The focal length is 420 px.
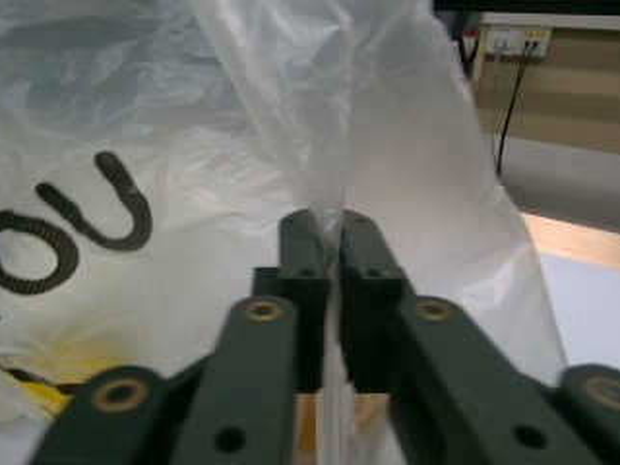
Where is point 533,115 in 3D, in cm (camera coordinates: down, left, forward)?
(-37.8, -72.2, 137.0)

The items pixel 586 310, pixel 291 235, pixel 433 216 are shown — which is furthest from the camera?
pixel 586 310

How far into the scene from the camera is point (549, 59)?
127.9 cm

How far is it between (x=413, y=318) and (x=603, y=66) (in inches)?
58.86

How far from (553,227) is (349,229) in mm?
444

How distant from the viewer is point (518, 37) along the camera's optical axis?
130.1 cm

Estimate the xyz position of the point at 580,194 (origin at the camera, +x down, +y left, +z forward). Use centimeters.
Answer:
(-15.6, -111.8, 176.0)

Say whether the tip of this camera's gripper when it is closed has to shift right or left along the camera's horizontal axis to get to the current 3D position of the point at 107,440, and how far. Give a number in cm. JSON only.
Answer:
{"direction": "left", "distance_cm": 3.0}

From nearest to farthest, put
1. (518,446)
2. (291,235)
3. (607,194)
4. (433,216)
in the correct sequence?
(518,446), (291,235), (433,216), (607,194)

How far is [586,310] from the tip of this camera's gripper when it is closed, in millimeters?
316

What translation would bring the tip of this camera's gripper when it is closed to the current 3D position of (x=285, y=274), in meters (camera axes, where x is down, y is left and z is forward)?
(0.002, 0.011, -0.032)

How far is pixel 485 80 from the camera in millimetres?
1407

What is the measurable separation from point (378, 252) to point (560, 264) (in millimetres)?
366

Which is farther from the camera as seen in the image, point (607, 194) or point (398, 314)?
point (607, 194)

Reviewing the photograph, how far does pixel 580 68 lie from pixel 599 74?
5.3 cm

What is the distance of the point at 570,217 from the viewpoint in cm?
163.2

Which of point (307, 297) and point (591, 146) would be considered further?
point (591, 146)

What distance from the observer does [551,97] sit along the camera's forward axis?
1323 mm

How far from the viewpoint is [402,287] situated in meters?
0.080

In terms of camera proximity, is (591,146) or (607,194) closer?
(591,146)

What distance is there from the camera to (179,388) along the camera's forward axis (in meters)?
0.060

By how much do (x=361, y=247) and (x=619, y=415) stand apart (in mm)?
51

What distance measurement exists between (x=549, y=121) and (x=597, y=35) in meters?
0.259

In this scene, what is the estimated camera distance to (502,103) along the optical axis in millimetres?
1406

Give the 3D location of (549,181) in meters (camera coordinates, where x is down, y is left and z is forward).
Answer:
(-0.224, -1.044, 1.855)

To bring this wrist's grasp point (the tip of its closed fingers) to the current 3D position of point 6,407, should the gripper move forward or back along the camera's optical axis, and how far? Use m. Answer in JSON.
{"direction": "forward", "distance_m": 0.140}

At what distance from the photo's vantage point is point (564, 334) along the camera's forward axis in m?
0.321
